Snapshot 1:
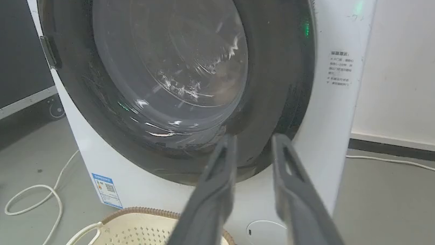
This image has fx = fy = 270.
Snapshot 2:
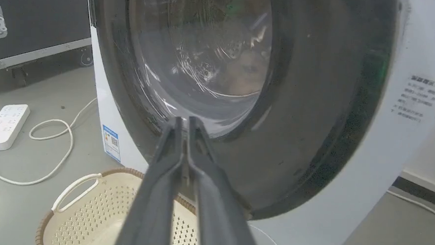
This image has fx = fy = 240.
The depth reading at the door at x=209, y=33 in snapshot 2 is 40.2 cm.
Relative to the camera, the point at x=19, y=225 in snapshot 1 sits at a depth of 78.3 cm.
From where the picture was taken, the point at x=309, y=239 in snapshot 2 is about 43.7 cm away.
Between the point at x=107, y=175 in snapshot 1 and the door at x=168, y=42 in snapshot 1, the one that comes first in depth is the door at x=168, y=42 in snapshot 1.
